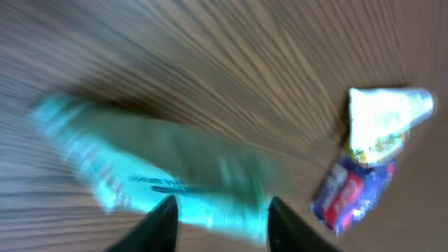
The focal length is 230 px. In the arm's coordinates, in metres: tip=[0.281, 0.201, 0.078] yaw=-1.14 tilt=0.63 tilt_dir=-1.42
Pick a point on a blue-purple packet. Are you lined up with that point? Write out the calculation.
Blue-purple packet: pixel (355, 185)
Where the gripper would land if lowered vertically: (153, 123)
Error right in the picture ≈ 0.259 m
Error up in the picture ≈ -0.177 m
Picture right, in the arm's axes = (cos(yaw), sin(yaw)) = (cos(-1.14), sin(-1.14)) = (0.418, -0.909)
Picture up, in the arm's axes = (-sin(yaw), cos(yaw)) = (0.909, 0.418)
Move = error right × picture right + error up × picture up = 0.259 × (0.418, -0.909) + (-0.177) × (0.909, 0.418) = (-0.053, -0.309) m
Target = tip + move = (0.281, 0.201) + (-0.053, -0.309) = (0.228, -0.108) m
Length of the move = √((-0.053)² + (-0.309)²) = 0.314 m
Lined up (within 0.02 m)? 0.314 ≥ 0.02, so no
